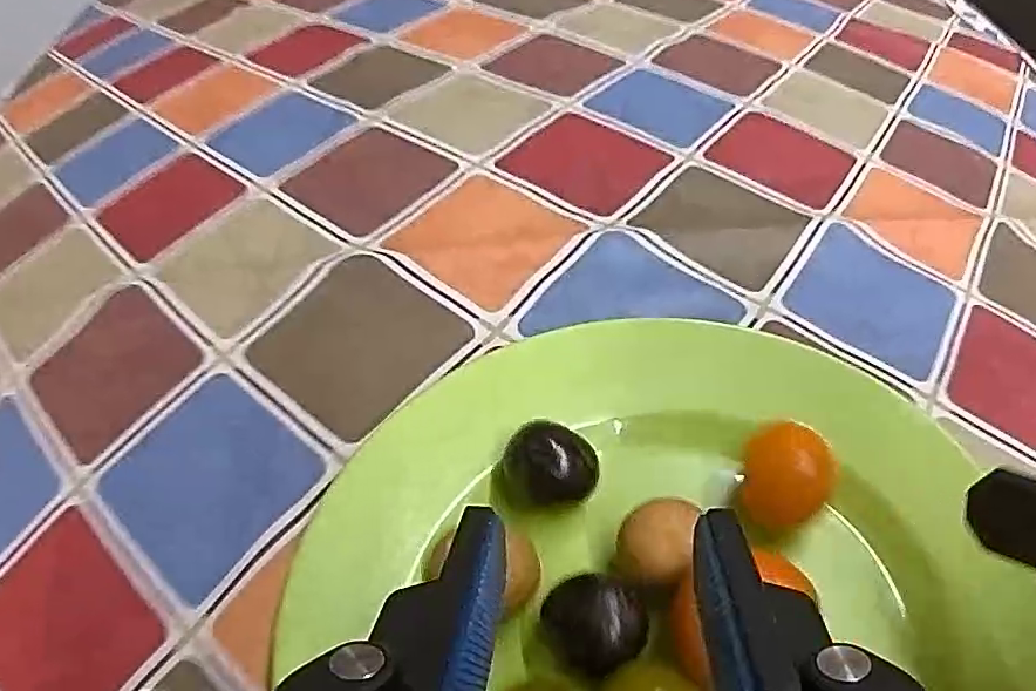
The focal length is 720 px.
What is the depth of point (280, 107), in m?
0.371
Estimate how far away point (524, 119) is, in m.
0.368
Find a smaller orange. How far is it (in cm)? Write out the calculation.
Pixel: (785, 488)
Edge pixels: (780, 530), (795, 422)
Size in pixels = √((795 − 780)² + (530 − 422)²) = 109 px
True size ≈ 3.1 cm
Distance from the camera = focal length × true size ÷ size in pixels = 720 × 3.1 ÷ 109 = 20.5 cm
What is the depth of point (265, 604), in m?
0.188
